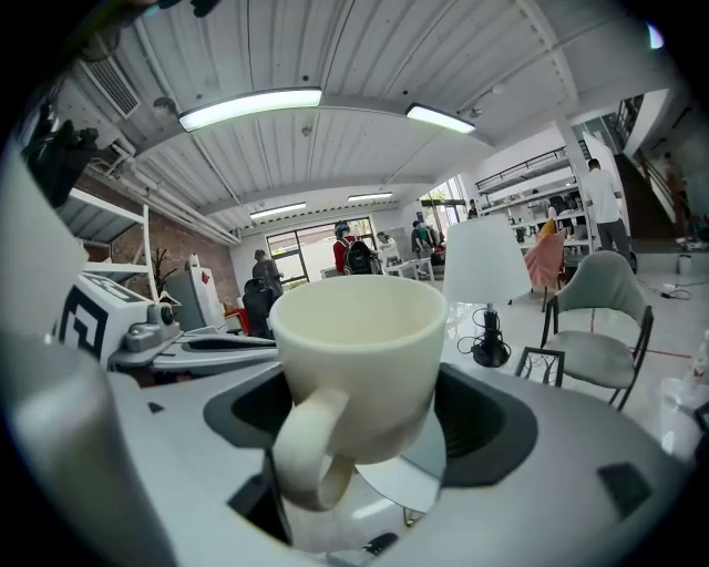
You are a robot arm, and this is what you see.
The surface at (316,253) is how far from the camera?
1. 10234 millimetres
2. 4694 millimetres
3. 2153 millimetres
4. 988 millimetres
2.
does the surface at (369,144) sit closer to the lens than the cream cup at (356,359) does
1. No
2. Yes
1.
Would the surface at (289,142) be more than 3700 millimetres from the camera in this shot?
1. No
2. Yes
1.
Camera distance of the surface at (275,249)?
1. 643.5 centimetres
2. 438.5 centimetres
2.
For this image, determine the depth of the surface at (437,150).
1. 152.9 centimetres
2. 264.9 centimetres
2.
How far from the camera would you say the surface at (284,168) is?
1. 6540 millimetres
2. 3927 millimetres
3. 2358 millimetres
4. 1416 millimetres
3.
